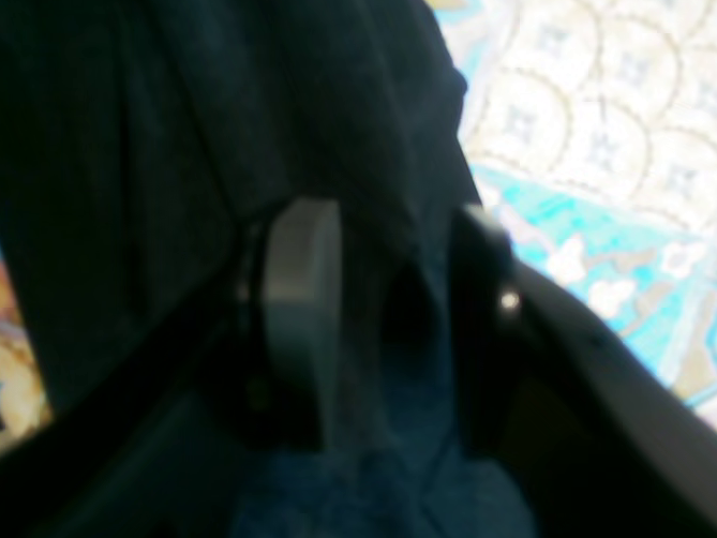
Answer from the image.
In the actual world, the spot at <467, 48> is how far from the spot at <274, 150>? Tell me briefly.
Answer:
About 7.2 cm, straight-line.
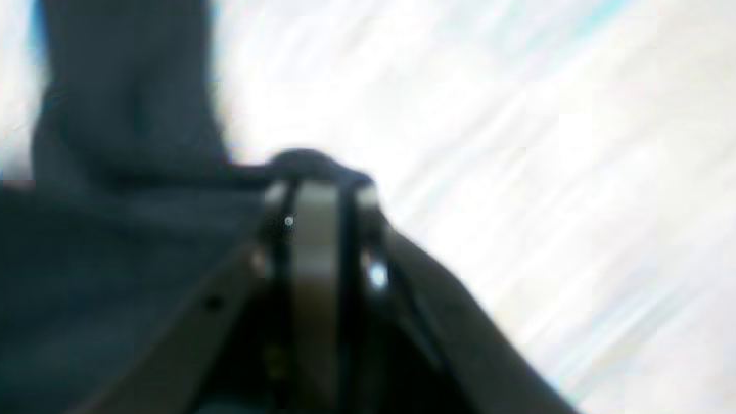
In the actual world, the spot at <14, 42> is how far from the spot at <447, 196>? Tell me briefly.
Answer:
About 24.2 cm, straight-line.
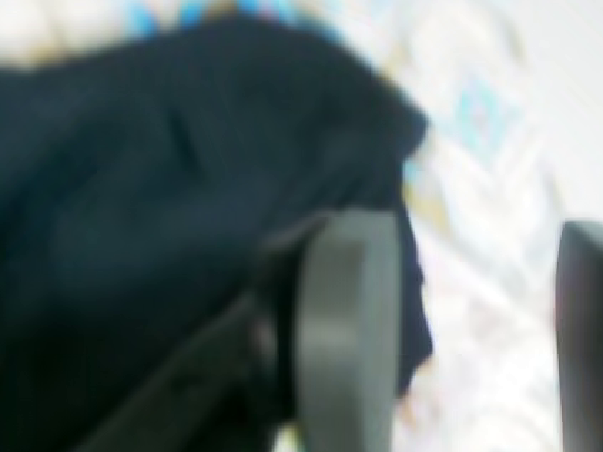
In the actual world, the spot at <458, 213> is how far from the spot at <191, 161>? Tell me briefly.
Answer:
About 8.1 cm, straight-line.
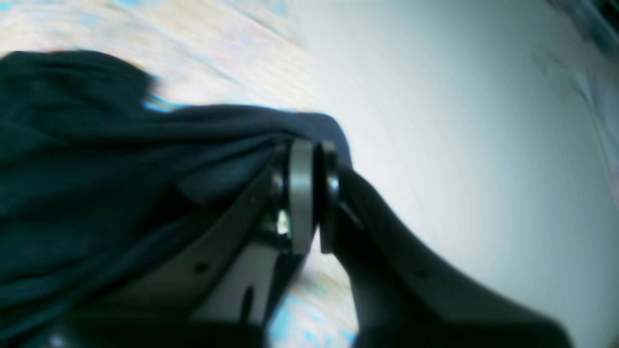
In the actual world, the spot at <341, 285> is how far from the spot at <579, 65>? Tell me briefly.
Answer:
About 57.9 cm, straight-line.
